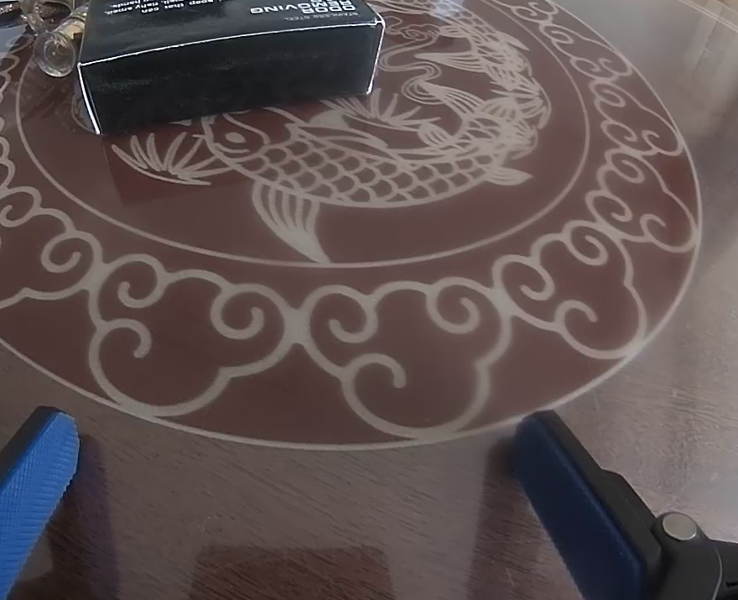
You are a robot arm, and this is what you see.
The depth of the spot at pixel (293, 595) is 9.6 cm.
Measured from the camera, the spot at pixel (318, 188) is 15.6 cm away.
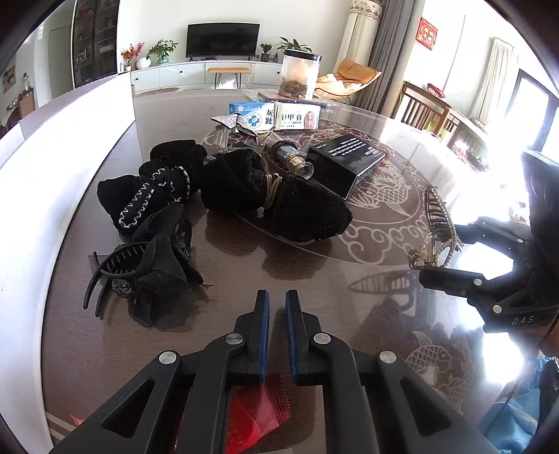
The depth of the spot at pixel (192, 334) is 11.2 cm.
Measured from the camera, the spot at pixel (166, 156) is 14.6 cm away.
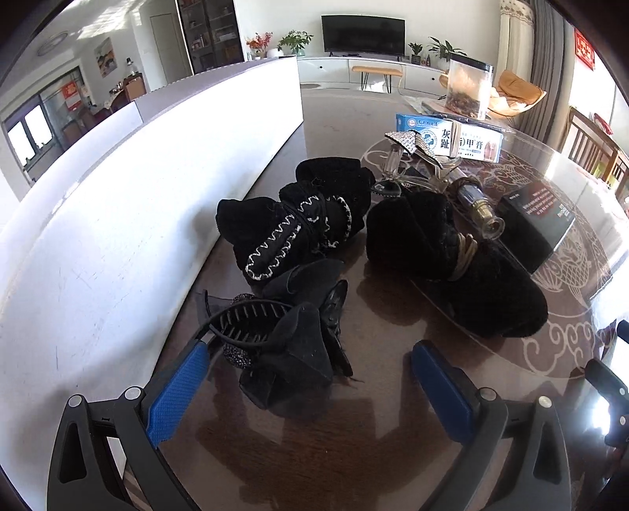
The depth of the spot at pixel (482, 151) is 19.8 cm.
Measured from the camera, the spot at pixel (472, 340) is 11.0 cm away.
